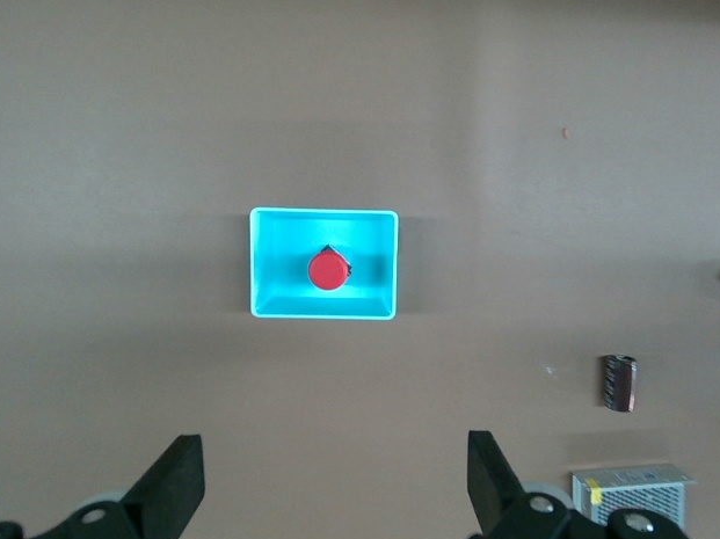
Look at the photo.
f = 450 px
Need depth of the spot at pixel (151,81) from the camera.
19.3 inches
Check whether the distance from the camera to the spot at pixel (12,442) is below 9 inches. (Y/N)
N
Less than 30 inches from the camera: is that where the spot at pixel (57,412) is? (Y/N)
Y
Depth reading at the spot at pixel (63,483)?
21.2 inches
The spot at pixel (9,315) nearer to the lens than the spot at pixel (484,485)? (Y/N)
N
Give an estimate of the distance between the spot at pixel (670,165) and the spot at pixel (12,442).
32.8 inches
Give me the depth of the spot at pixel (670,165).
19.9 inches
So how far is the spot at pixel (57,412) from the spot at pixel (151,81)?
15.6 inches
